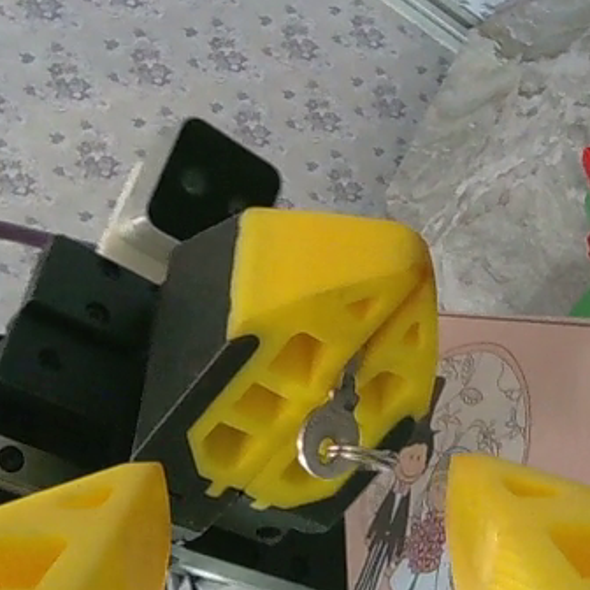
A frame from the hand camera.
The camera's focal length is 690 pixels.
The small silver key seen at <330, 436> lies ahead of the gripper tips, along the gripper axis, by 3.7 centimetres.
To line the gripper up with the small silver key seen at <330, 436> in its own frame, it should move 0.5 centimetres right and 2.3 centimetres down.
